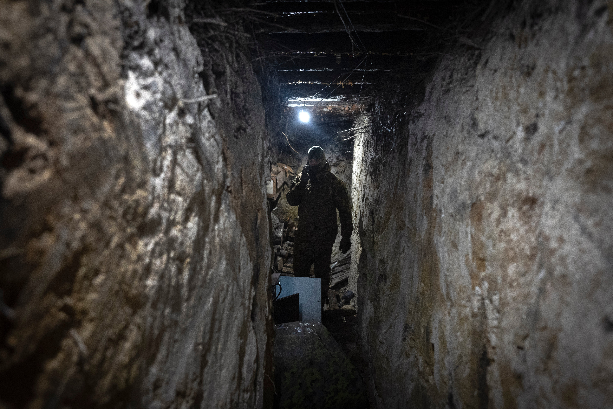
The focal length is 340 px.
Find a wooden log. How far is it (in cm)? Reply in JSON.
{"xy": [338, 25], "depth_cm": 198.5}
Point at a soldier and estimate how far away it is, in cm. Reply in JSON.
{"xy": [319, 218], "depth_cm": 384.1}
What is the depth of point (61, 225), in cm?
95.5
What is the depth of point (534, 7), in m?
1.321
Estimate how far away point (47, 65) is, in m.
0.940
